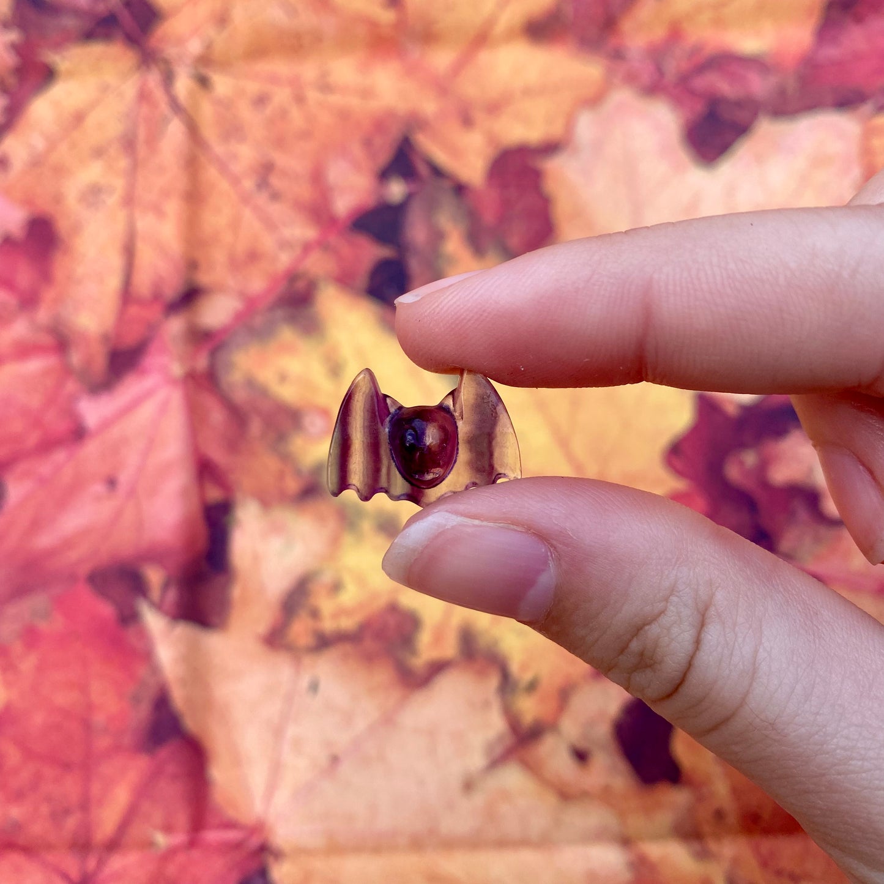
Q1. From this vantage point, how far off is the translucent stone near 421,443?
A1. Roughly 4.7 in from the viewpoint.

